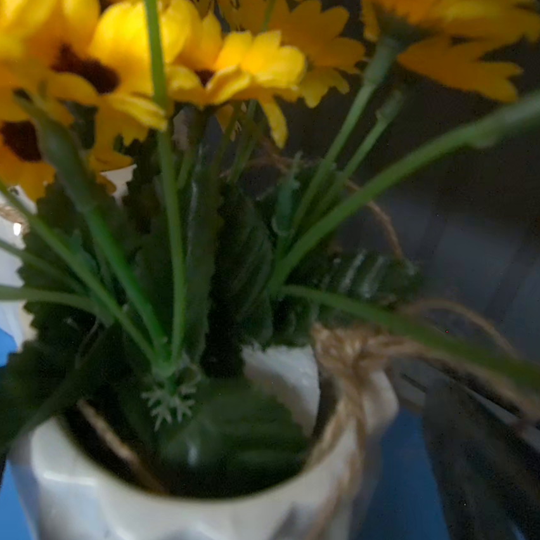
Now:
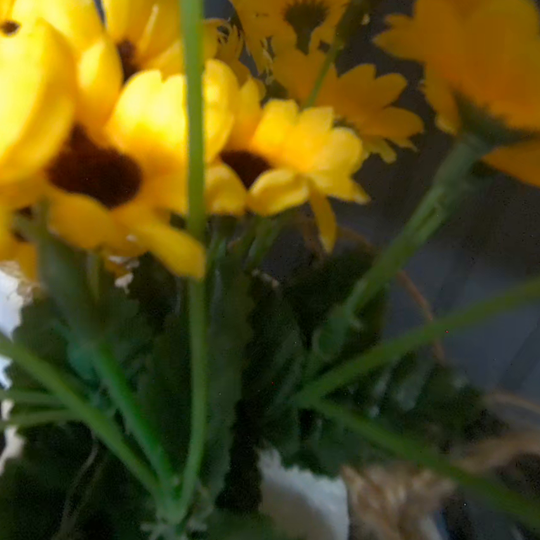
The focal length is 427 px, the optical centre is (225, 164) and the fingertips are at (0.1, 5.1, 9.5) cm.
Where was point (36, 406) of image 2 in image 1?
[46, 287]
